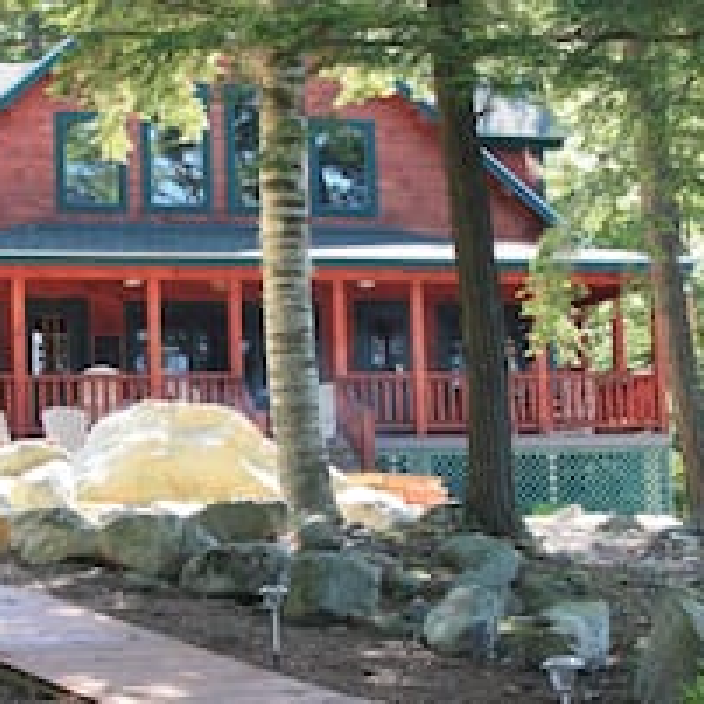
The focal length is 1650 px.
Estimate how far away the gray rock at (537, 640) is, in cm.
739.8
